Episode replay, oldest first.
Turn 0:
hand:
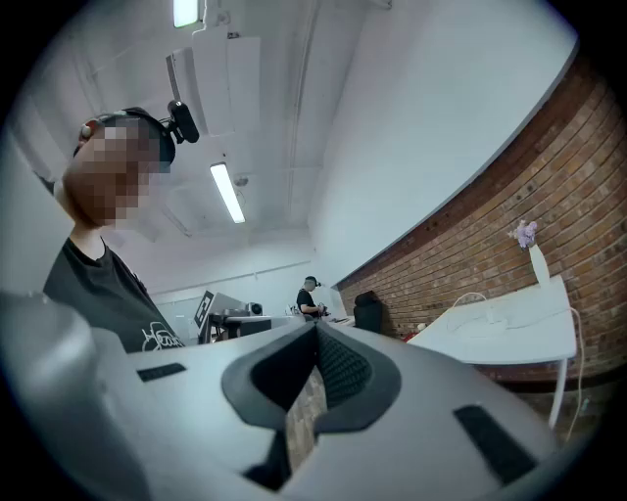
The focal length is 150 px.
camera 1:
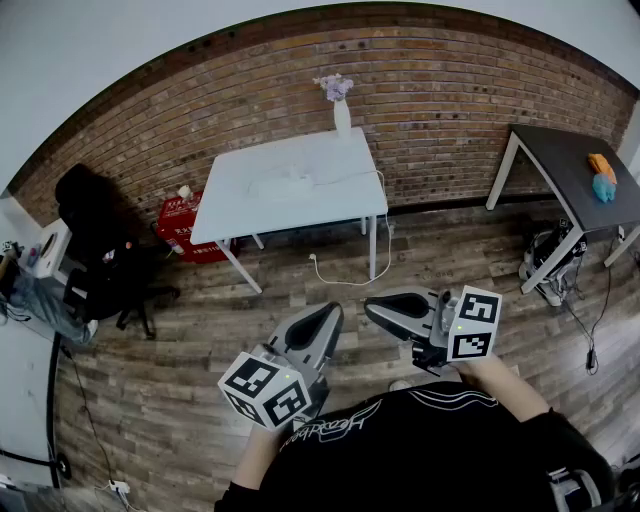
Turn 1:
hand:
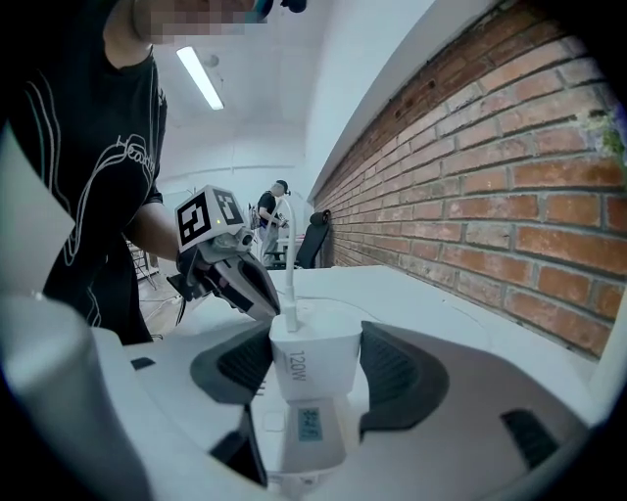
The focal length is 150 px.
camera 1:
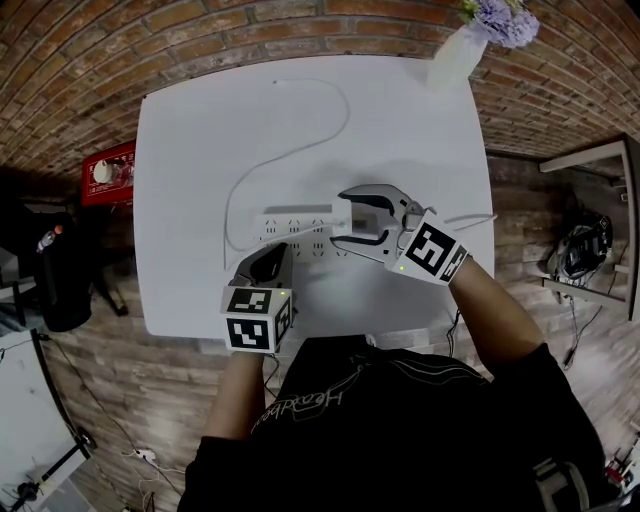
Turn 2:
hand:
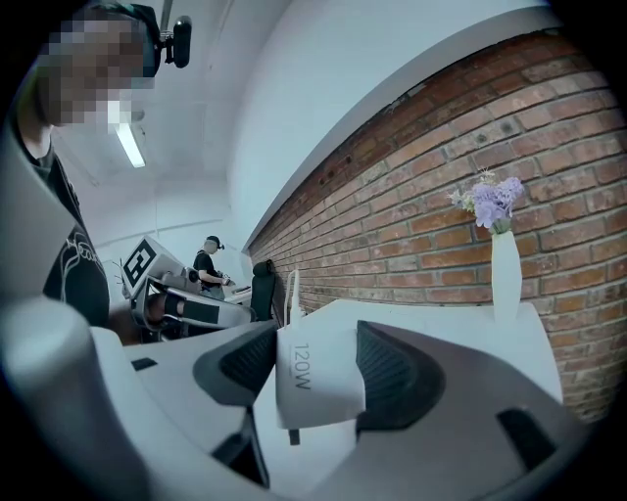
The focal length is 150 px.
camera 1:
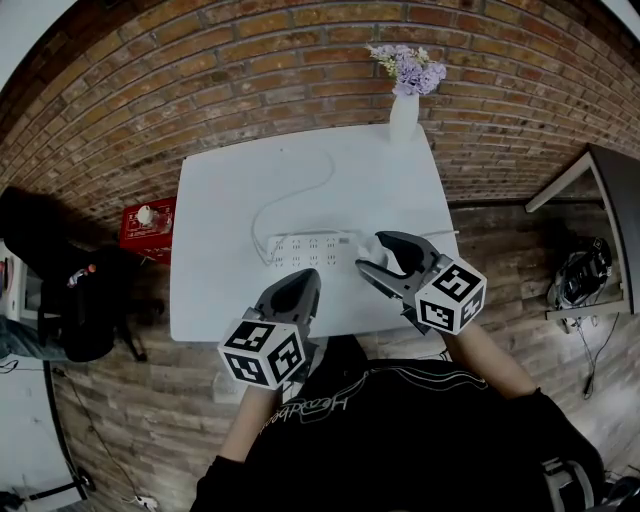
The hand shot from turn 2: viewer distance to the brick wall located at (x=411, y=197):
0.42 metres
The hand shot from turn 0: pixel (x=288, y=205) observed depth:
3.05 metres
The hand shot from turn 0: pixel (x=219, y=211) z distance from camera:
2.85 metres
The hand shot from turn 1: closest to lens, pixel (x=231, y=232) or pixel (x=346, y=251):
pixel (x=231, y=232)
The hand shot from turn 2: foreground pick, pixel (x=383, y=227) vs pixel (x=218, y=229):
pixel (x=383, y=227)
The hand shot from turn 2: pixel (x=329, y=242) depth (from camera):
0.79 metres
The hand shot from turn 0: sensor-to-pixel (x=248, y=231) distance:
3.43 metres
